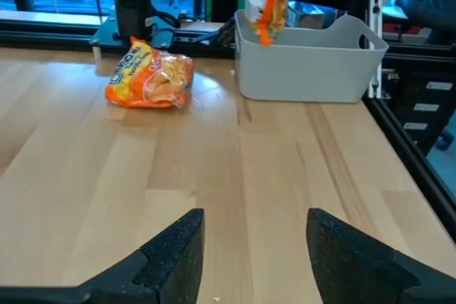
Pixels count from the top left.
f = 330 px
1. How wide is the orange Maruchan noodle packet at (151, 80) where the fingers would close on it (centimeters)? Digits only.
10.0
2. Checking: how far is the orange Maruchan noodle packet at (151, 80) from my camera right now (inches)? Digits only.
15.8
